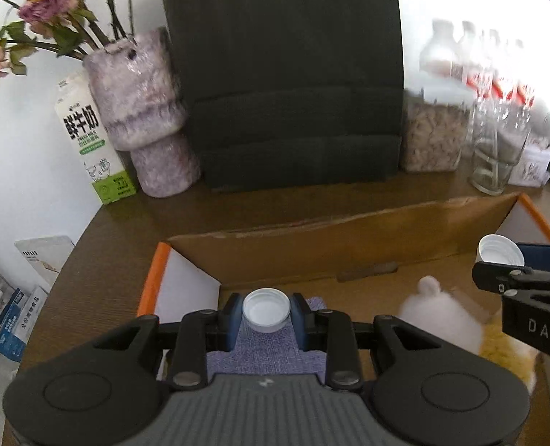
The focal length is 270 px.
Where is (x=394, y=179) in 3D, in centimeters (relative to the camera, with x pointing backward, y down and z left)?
(-33.7, -5.9, -16.2)

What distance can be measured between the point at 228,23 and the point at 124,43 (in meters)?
0.12

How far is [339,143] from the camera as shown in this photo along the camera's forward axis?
0.31 m

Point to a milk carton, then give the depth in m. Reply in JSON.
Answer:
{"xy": [88, 136], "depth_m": 0.328}

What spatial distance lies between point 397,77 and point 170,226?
330mm

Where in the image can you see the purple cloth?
(265,353)

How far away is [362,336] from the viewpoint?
0.304 feet

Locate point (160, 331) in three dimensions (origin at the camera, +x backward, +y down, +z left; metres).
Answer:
(-0.088, 0.040, 0.043)

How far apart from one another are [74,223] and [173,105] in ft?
1.75

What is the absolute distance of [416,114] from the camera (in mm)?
279

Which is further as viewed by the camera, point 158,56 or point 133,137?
point 133,137

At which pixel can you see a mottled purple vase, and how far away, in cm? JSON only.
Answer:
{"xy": [139, 114], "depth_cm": 28.6}

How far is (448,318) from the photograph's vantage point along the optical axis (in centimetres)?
13.9

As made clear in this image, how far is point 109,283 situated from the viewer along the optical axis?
273mm

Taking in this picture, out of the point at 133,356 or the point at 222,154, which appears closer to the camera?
the point at 133,356

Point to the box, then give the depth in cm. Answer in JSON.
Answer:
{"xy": [342, 240], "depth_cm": 20.7}

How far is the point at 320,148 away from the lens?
1.050 feet

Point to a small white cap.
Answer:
(266, 310)

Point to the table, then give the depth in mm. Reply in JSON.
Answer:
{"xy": [117, 223], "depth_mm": 362}

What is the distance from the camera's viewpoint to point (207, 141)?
1.067ft

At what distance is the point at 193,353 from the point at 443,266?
0.24 meters

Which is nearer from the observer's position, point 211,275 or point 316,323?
point 316,323

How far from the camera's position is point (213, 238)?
20.2 cm
